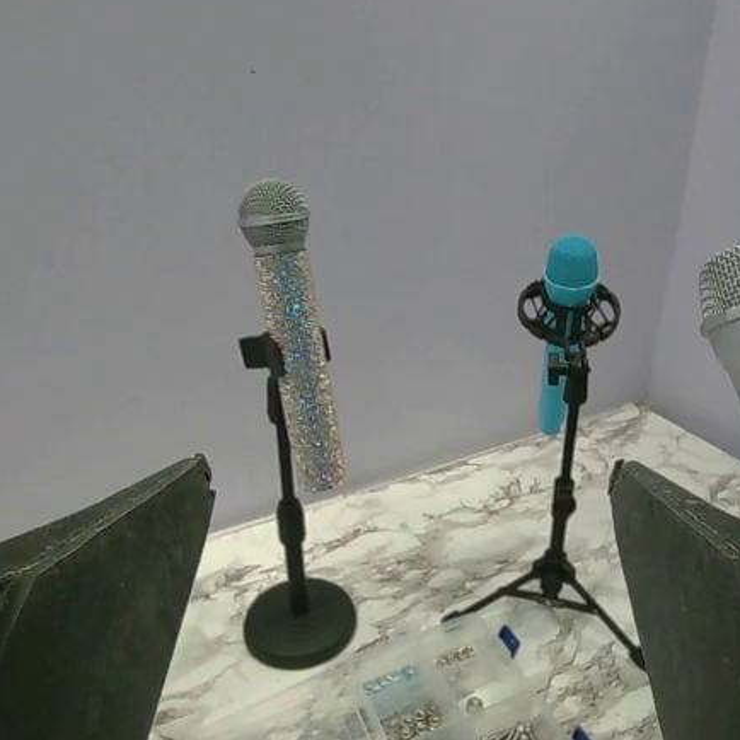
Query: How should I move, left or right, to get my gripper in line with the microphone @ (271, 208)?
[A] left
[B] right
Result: [A]
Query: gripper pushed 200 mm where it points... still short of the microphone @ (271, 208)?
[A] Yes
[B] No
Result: [A]
